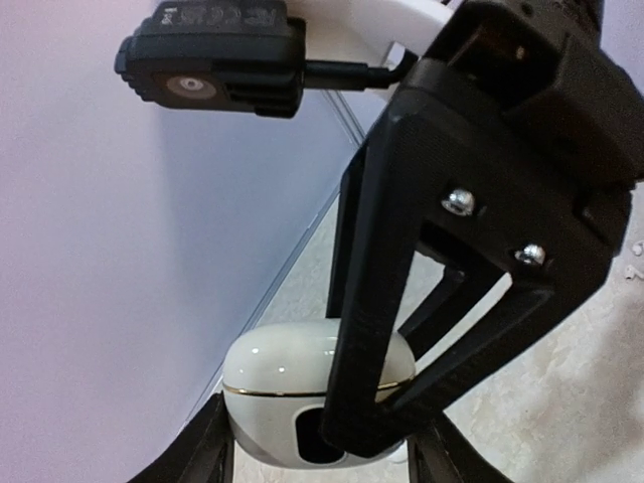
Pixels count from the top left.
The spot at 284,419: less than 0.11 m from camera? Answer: Yes.
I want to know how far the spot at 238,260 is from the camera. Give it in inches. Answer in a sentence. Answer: In camera coordinates, the spot at 238,260 has a depth of 25.3 in.
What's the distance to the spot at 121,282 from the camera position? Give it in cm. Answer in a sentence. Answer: The spot at 121,282 appears at a camera distance of 47.6 cm.
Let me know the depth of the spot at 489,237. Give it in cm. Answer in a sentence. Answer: The distance between the lens and the spot at 489,237 is 6.2 cm.
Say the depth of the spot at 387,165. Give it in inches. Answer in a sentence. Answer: Measured from the camera, the spot at 387,165 is 2.3 in away.
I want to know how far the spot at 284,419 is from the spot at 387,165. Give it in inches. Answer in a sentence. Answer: Measured point to point, the spot at 284,419 and the spot at 387,165 are 2.6 in apart.
